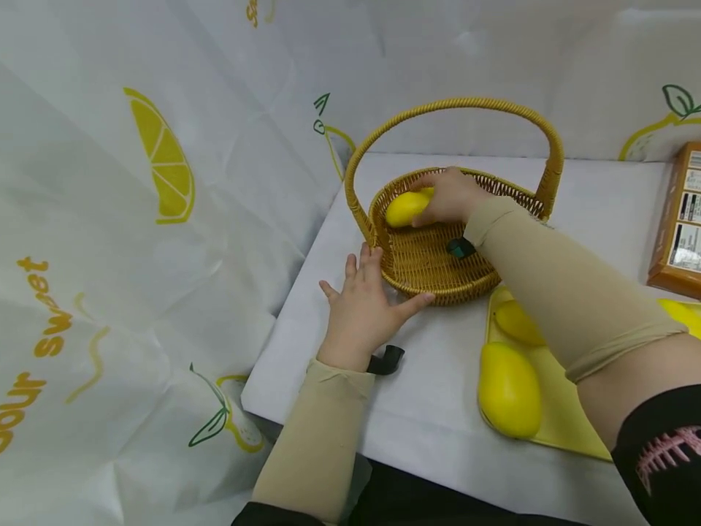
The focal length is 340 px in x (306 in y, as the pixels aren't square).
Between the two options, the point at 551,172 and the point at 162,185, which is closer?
the point at 162,185

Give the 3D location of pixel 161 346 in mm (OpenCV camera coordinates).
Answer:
(-204, 100, 371)

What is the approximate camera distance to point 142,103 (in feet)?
0.942

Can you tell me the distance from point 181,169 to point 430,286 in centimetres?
37.5

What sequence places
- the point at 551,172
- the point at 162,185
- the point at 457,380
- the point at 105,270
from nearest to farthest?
the point at 105,270 < the point at 162,185 < the point at 551,172 < the point at 457,380

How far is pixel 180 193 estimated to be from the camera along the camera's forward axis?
0.330 metres

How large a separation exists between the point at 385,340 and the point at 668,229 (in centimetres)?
42.4

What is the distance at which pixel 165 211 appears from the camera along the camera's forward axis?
1.041ft

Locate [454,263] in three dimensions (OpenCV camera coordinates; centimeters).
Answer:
(16.6, 0.0, 53.9)

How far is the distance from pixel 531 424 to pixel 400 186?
417mm

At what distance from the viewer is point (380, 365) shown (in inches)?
17.79

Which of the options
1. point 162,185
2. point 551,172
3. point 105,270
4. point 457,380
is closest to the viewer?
point 105,270

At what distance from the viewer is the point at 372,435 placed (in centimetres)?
45.1

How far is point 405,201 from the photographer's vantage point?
568 millimetres

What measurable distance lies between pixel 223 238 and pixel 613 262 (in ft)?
1.767

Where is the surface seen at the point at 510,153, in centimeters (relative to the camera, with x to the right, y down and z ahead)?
(29.5, -22.5, 62.7)

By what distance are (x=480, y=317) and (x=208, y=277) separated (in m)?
0.370

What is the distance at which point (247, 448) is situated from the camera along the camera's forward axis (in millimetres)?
487

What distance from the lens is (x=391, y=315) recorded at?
43.1 cm

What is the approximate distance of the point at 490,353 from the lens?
16.70 inches

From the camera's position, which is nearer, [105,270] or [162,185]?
[105,270]

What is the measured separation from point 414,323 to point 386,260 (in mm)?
128
